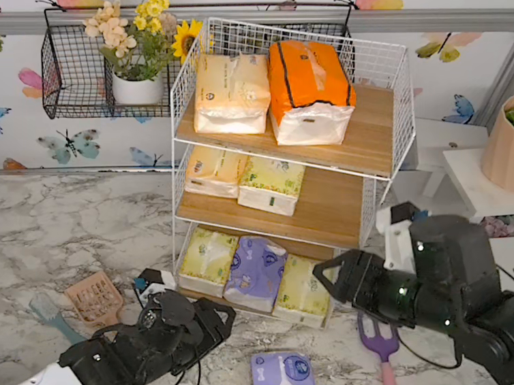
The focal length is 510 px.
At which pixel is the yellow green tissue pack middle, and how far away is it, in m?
(264, 184), 0.800 m
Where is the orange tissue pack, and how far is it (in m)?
(311, 97), 0.656 m
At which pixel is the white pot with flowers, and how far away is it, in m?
(144, 39), 0.867 m
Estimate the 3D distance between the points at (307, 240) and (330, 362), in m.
0.269
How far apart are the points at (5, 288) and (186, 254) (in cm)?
37.2
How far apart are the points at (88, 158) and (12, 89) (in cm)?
24.3
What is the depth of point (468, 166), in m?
0.928
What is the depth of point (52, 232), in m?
1.125
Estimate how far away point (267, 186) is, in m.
0.800
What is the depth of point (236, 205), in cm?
83.6
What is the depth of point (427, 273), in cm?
52.3
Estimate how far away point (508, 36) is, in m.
0.992
